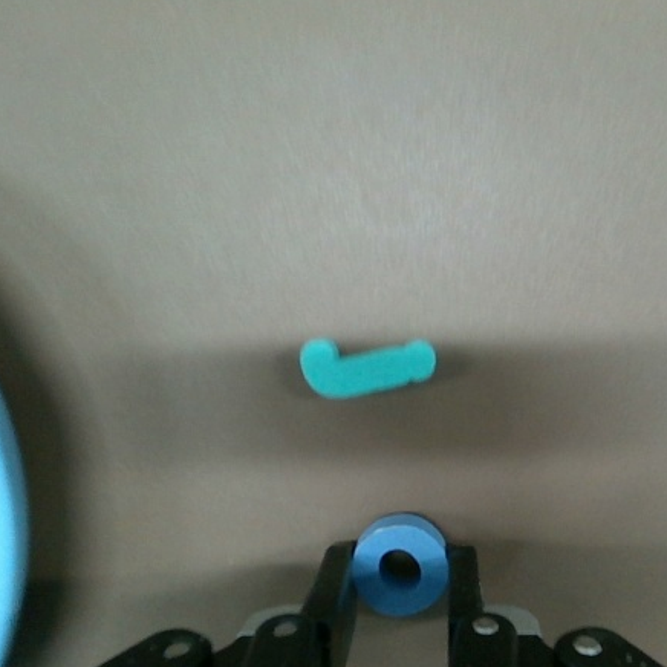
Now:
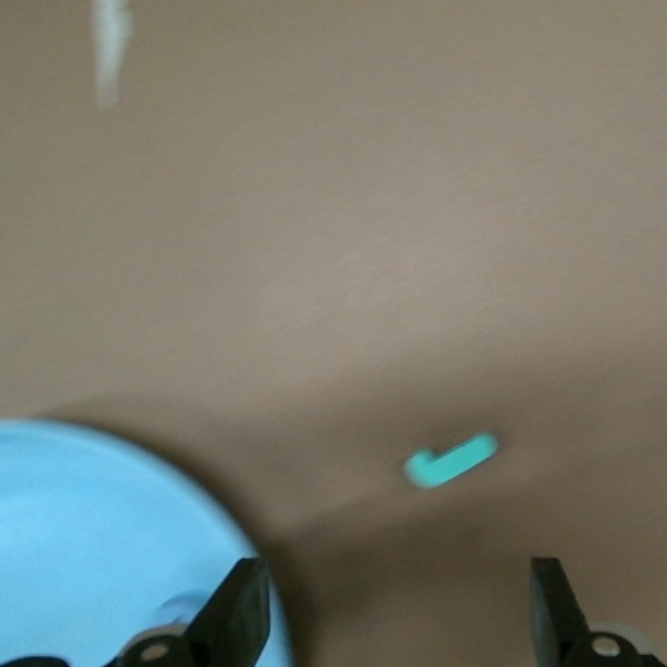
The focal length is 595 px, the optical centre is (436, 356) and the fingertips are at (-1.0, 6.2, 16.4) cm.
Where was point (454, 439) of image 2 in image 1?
[375, 342]
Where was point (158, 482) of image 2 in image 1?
out of view
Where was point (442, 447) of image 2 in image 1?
[357, 347]
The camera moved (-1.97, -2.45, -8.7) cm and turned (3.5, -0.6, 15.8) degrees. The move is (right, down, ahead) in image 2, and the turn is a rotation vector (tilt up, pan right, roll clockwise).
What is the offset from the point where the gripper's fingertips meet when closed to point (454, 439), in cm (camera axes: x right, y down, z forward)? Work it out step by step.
Match in image 1: (375, 342)
Lens distortion: small
Without the rotation = (375, 342) rotated by (-3.5, 0.6, -15.8) degrees = (385, 394)
Disparity in x = 385 - 454 = -69 px
Pixels from centre = 385 - 436 = -51 px
Depth = (focal length * move right - pixels from centre * move ahead) / disparity = (595 * (-1.97) - (-51) * (-8.7)) / (-69) = (-1172.15 - 443.7) / (-69) = -1615.85 / (-69) = 23.4 cm
Right of the camera = (x - centre x) * depth / focal length = (454 - 436) * 23.4 / 595 = 0.7 cm
Down from the camera = (y - centre y) * depth / focal length = (439 - 356) * 23.4 / 595 = 3.3 cm
Offset = (right, down, depth) - fingertips = (0.7, 3.3, 23.4) - (-1.0, 6.2, 16.4) = (1.7, -2.9, 7.0) cm
Would the fingertips close on that exact spot? no
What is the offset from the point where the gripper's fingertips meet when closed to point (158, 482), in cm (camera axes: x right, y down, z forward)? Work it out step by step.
Match in image 1: out of view, so can't triangulate
Depth by eye ≈ 21.6 cm
Right of the camera = (x - centre x) * depth / focal length = (158 - 436) * 21.6 / 595 = -10.1 cm
Down from the camera = (y - centre y) * depth / focal length = (482 - 356) * 21.6 / 595 = 4.6 cm
Offset = (right, down, depth) - fingertips = (-10.1, 4.6, 21.6) - (-1.0, 6.2, 16.4) = (-9.1, -1.6, 5.2) cm
Would the fingertips close on that exact spot? no
